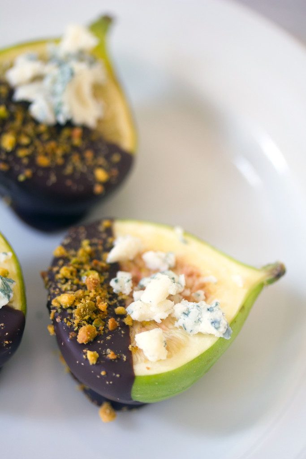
Quick one: depth of the chocolate-dipped fig seen at 146,308? In centimeters, please.
16.8 cm.
Give me the width of the chocolate-dipped fig seen at 146,308, please. In centimeters, please.
4.4 cm.
